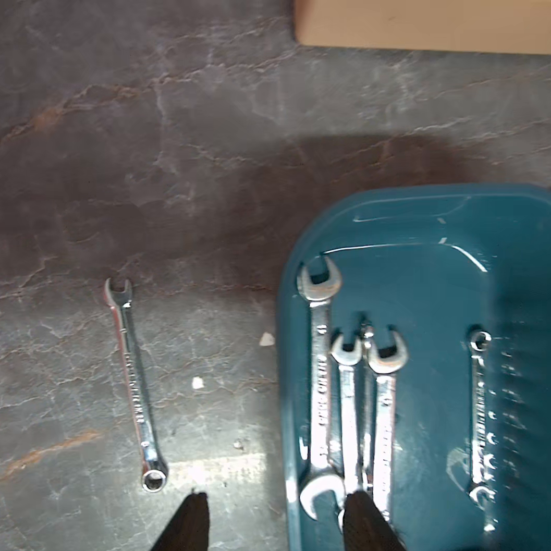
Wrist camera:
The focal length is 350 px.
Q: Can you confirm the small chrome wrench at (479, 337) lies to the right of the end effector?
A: Yes
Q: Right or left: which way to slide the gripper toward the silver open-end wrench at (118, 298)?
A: Left
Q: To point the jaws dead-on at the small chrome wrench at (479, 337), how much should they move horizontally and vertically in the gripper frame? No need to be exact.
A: 14 cm right, 3 cm down
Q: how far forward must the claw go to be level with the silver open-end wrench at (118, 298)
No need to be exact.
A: 12 cm
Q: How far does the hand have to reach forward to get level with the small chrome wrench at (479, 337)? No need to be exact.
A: 14 cm
